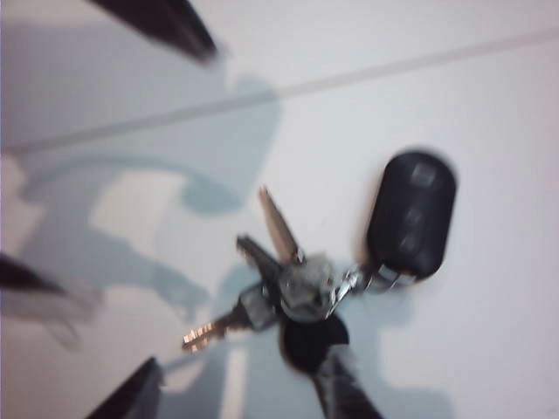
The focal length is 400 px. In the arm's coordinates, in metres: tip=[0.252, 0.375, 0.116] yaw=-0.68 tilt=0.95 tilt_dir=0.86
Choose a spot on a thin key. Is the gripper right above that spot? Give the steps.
Thin key: pixel (253, 313)
Spot straight below the gripper: (256, 369)
Error right in the picture ≈ -0.003 m
Error up in the picture ≈ 0.023 m
Picture right, in the arm's axes = (cos(yaw), sin(yaw)) = (cos(-0.68), sin(-0.68)) = (0.778, -0.629)
Picture up, in the arm's axes = (-sin(yaw), cos(yaw)) = (0.629, 0.778)
Move = error right × picture right + error up × picture up = -0.003 × (0.778, -0.629) + 0.023 × (0.629, 0.778) = (0.012, 0.020) m
New position = tip + move = (0.252, 0.375) + (0.012, 0.020) = (0.264, 0.395) m
Length of the move = √(0.012² + 0.020²) = 0.023 m
Lined up (within 0.02 m)? 0.023 ≥ 0.02, so no
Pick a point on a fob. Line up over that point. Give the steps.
Fob: pixel (410, 220)
Spot straight below the gripper: (256, 369)
Error right in the picture ≈ 0.066 m
Error up in the picture ≈ 0.063 m
Picture right, in the arm's axes = (cos(yaw), sin(yaw)) = (cos(-0.68), sin(-0.68)) = (0.778, -0.629)
Picture up, in the arm's axes = (-sin(yaw), cos(yaw)) = (0.629, 0.778)
Move = error right × picture right + error up × picture up = 0.066 × (0.778, -0.629) + 0.063 × (0.629, 0.778) = (0.091, 0.007) m
New position = tip + move = (0.252, 0.375) + (0.091, 0.007) = (0.343, 0.382) m
Length of the move = √(0.091² + 0.007²) = 0.091 m
Lined up before the move (within 0.02 m)? 0.091 ≥ 0.02, so no
